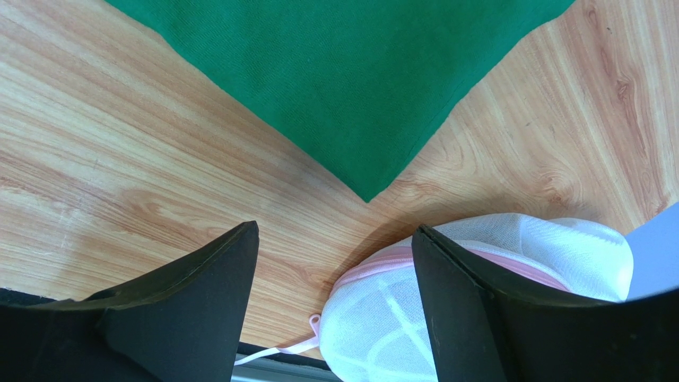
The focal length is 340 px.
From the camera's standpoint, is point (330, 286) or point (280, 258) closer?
point (280, 258)

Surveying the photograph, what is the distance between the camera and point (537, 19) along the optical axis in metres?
0.135

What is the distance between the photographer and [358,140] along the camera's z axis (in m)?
0.147

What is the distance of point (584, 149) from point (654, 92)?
4.1 centimetres

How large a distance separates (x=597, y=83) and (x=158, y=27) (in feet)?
0.628

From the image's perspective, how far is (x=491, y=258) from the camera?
0.552ft

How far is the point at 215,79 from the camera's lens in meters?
0.120

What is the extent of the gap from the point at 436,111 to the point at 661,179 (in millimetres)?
196

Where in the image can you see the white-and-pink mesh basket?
(382, 318)

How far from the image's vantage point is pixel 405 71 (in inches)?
5.26

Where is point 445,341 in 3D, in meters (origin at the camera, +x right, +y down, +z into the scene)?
(0.034, 0.047, 0.105)

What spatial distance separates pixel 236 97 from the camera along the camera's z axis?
125 millimetres

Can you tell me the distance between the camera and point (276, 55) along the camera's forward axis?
0.120 m

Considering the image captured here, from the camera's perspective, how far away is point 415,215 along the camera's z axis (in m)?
0.190

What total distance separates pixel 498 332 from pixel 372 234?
0.121 m

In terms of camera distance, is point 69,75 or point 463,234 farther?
point 463,234

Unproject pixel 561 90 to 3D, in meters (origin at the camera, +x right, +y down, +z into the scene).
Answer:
(0.108, -0.047, 0.162)

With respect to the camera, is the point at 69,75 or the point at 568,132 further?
the point at 568,132
